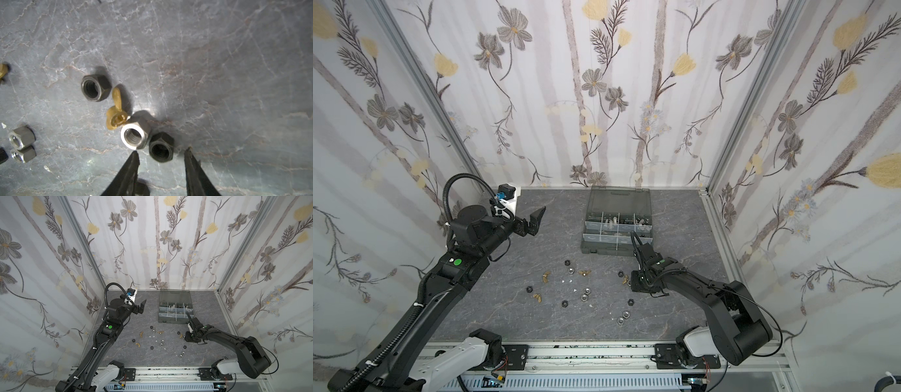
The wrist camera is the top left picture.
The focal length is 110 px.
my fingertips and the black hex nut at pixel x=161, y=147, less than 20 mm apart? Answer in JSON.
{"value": true}
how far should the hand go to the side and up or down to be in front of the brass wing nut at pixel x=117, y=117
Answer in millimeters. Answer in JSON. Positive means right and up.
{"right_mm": -37, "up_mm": 28}
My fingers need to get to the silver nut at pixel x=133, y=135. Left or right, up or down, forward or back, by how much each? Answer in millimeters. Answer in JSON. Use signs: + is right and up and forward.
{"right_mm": -24, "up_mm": 6, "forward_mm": 17}
